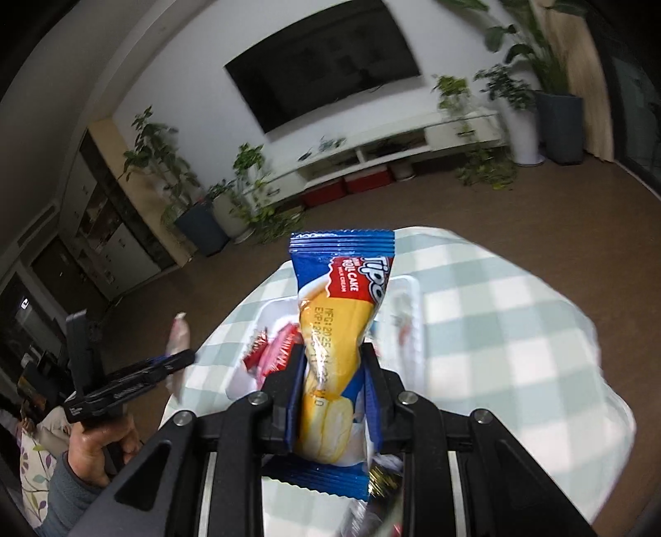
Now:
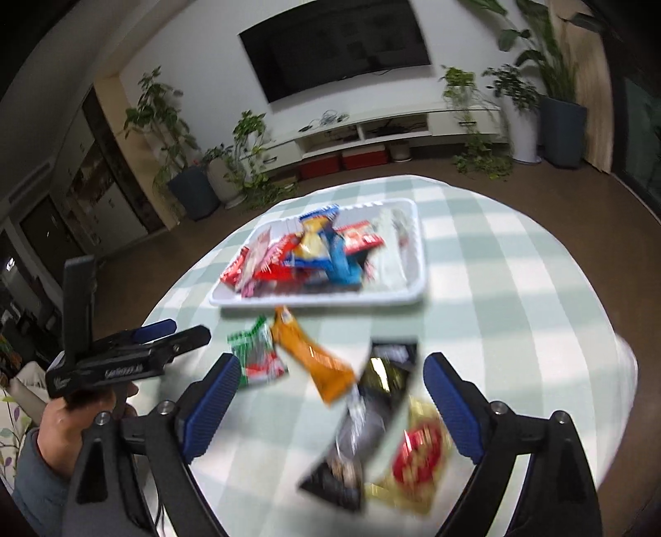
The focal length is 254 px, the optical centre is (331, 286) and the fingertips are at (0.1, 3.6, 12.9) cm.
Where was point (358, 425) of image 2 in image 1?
[358, 522]
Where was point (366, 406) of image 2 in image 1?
[365, 507]
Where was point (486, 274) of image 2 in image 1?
[487, 366]
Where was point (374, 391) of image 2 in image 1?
[372, 495]
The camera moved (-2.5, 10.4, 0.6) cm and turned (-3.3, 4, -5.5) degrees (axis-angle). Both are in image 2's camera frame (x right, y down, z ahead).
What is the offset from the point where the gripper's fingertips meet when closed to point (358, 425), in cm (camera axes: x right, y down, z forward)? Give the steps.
Match in image 1: (358, 522)
Lens distortion: too large to triangulate
Estimated depth ≈ 15.5 cm
Right of the camera ≈ 1.9 cm
Down from the camera ≈ 9.6 cm
Offset = (right, down, depth) - fingertips = (1.9, 9.6, 15.5) - (0.1, 3.6, 12.9) = (1.8, 6.0, 2.6) cm
If I closed now, would that point be between the fingertips? no
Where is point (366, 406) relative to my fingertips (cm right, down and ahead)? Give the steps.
Match in image 1: (365, 507)
Lens distortion: too large to triangulate
Estimated depth ≈ 16.5 cm
Right of the camera ≈ 2.5 cm
Down from the camera ≈ 8.6 cm
Offset = (right, down, depth) - fingertips = (2.5, 8.6, 16.5) - (0.1, 3.6, 12.9) = (2.4, 5.0, 3.6) cm
If I closed now, would that point be between the fingertips? no
